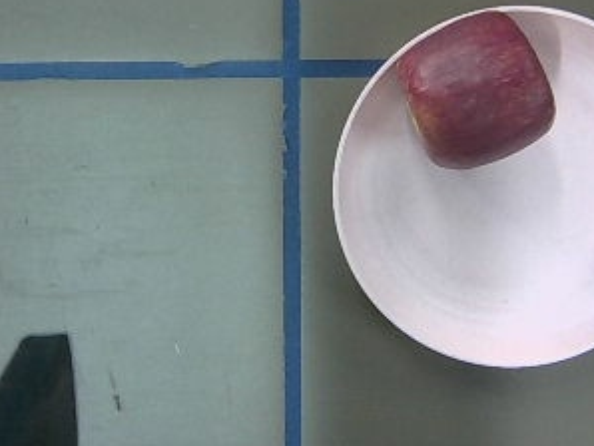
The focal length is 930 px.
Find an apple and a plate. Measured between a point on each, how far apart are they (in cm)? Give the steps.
Apple: pixel (479, 86), depth ≈ 44.5 cm
Plate: pixel (529, 273), depth ≈ 52.8 cm
Gap across the image ≈ 11.2 cm
Depth gap = 52.8 - 44.5 = 8.3 cm
Total distance = √(gap across the image² + depth gap²) = √(11.2² + 8.3²) = 13.9 cm
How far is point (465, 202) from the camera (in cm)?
52.4
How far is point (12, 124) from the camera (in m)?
0.523
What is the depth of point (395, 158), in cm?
51.7
